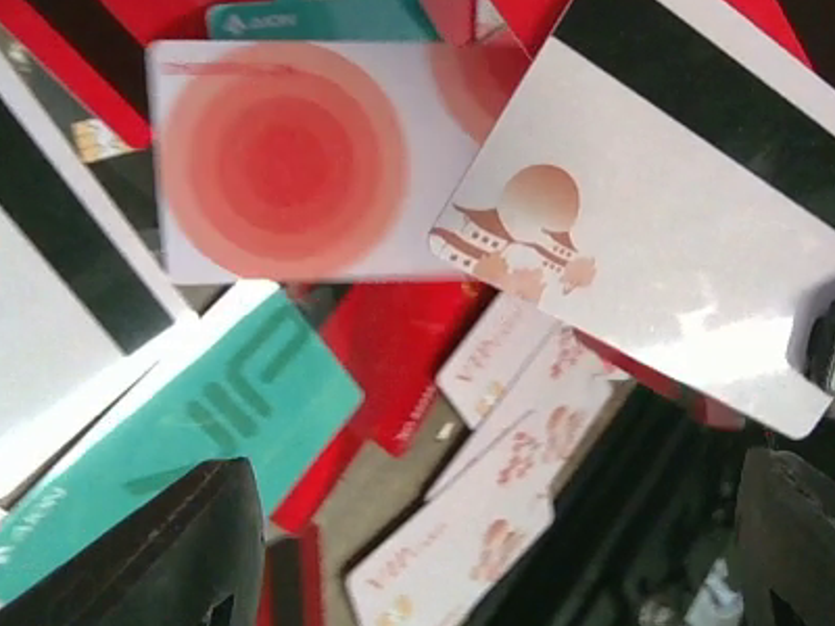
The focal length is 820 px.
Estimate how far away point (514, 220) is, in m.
0.124
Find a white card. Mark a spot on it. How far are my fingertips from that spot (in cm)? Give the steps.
Where the fingertips would meet: at (500, 503), depth ≈ 9.5 cm
White card: at (614, 209), depth ≈ 12.8 cm
Ahead = object depth − fingertip depth = 12.8 − 9.5 = 3.3 cm
Right of the fingertips ≈ 1.8 cm
Down from the fingertips ≈ -3.4 cm
Total distance = √(ahead² + right² + down²) = √(3.3² + 1.8² + (-3.4)²) = 5.1 cm
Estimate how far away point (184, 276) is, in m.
0.182
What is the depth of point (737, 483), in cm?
38.5
